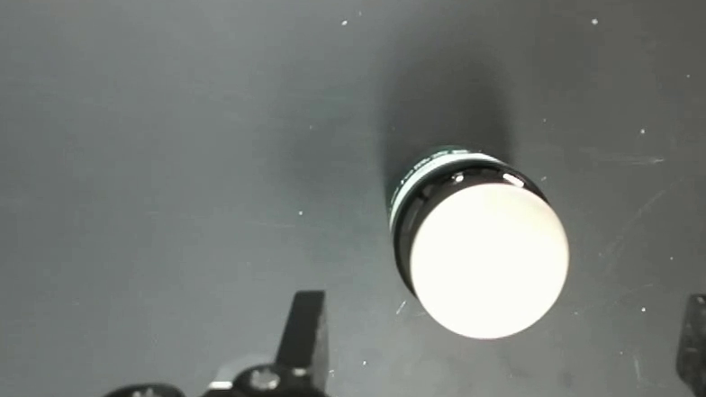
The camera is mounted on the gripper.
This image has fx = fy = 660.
- How much distance separates the camera from the surface at (216,277), in centimetres? Roughly is fine.
- 35 cm
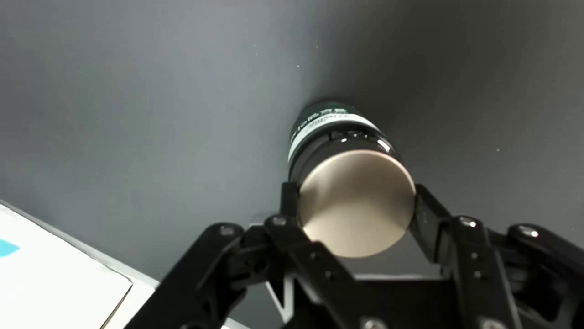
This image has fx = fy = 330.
- How much distance separates the camera from the surface at (226,203), in centimetres? Roughly is fine.
- 31 cm
